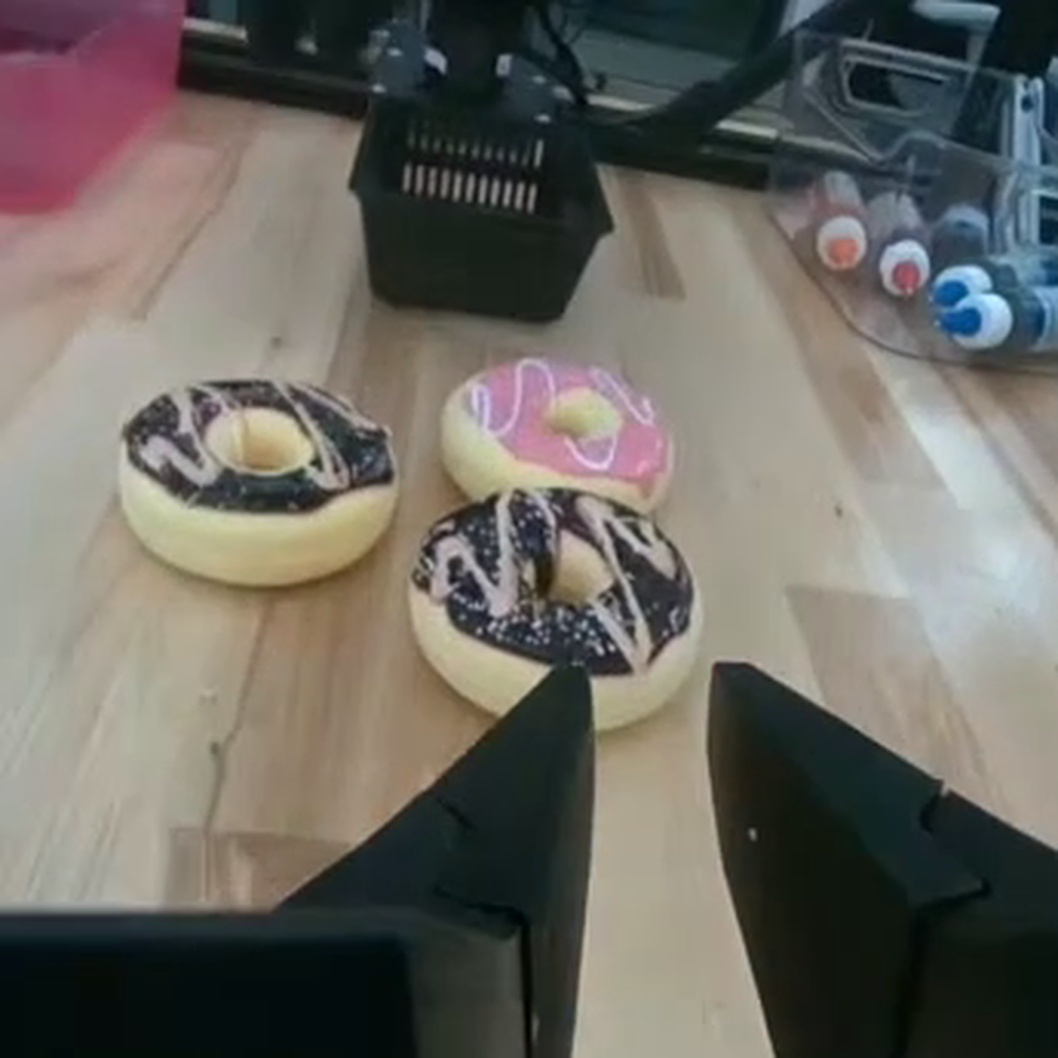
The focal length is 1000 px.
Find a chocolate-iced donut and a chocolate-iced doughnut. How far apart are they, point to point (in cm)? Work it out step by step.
Chocolate-iced donut: pixel (553, 581), depth ≈ 28.5 cm
Chocolate-iced doughnut: pixel (253, 464), depth ≈ 29.7 cm
Offset in the image plane ≈ 9.7 cm
Depth offset = 29.7 - 28.5 = 1.2 cm
Total distance = √(offset in the image plane² + depth offset²) = √(9.7² + 1.2²) = 9.8 cm
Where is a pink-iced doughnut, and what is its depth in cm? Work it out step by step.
Pixel: (547, 424)
Opposite edges: (442, 424), (669, 440)
Apparent size = √((669 - 442)² + (440 - 424)²) = 228 px
Actual size ≈ 7.8 cm
Distance = focal length · actual size / apparent size = 1000 · 7.8 / 228 = 34.2 cm
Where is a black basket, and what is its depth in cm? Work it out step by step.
Pixel: (486, 213)
Opposite edges: (359, 197), (601, 234)
Apparent size = √((601 - 359)² + (234 - 197)²) = 245 px
Actual size ≈ 10.3 cm
Distance = focal length · actual size / apparent size = 1000 · 10.3 / 245 = 42.0 cm
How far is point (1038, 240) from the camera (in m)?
0.53
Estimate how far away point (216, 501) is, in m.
0.27
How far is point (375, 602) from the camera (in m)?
0.29
